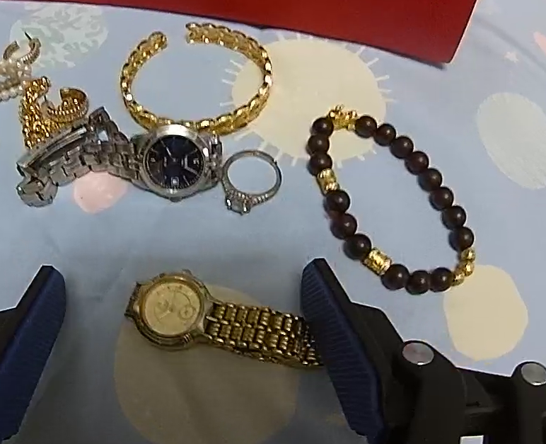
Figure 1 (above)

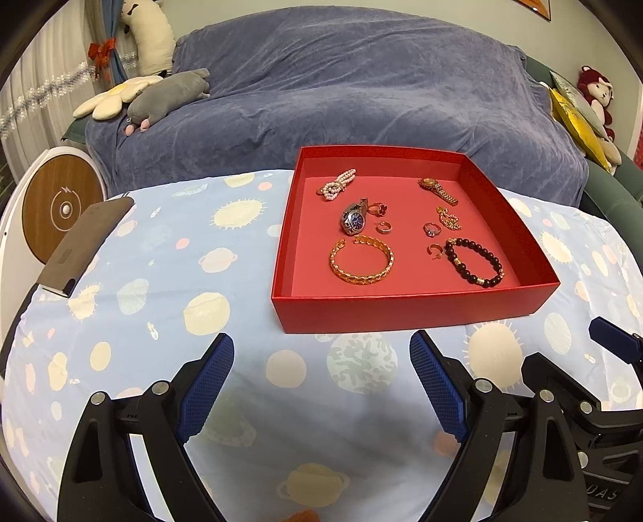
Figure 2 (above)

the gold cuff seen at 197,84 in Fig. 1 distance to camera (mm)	162
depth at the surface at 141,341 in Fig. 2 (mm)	178
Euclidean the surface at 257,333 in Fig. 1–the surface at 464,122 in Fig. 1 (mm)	118
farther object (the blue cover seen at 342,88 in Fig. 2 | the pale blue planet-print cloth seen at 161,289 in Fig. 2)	blue cover
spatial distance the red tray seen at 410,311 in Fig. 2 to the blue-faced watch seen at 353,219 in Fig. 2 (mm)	124
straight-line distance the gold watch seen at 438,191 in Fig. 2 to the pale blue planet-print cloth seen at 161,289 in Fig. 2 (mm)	354
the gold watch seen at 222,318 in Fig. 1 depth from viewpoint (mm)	120
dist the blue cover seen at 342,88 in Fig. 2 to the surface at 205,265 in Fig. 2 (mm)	871
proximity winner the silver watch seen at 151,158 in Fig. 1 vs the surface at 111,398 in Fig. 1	surface at 111,398 in Fig. 1
